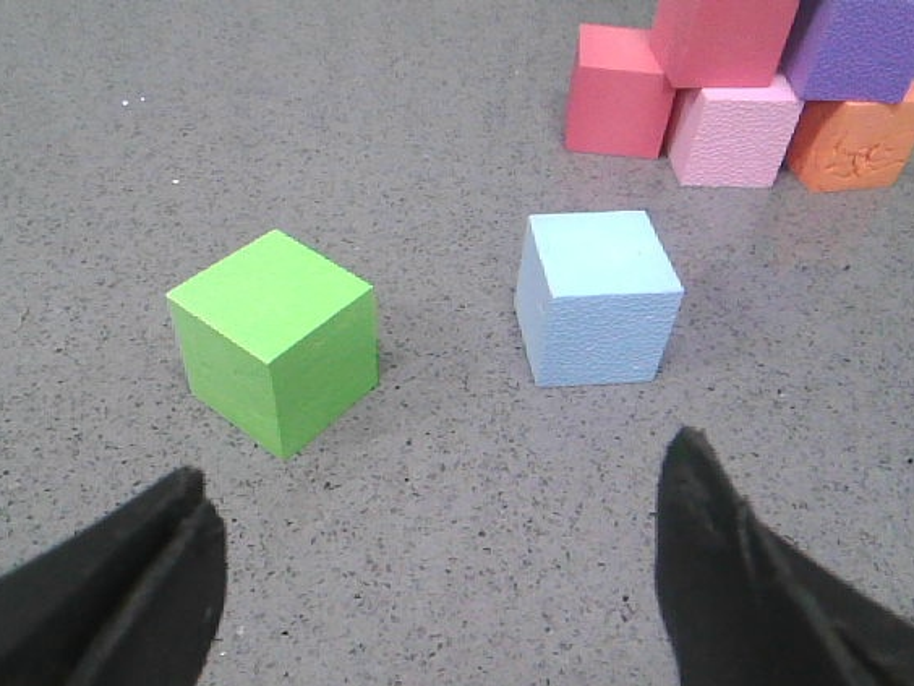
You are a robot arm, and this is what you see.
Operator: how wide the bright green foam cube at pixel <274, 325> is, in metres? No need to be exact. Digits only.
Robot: 0.09
